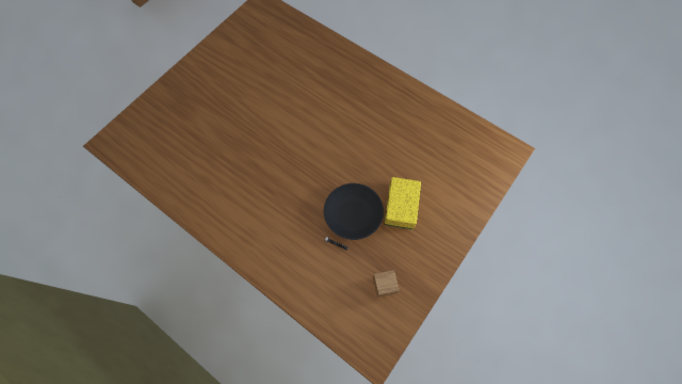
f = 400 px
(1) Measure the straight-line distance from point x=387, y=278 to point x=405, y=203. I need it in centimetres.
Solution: 16.0
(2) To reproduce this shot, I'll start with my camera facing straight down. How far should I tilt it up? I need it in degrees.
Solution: 22
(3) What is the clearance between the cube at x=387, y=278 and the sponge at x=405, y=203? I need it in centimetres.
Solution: 9.9
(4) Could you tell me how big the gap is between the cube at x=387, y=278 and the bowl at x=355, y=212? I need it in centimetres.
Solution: 7.6
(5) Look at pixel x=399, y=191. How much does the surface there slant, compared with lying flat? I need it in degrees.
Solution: 0
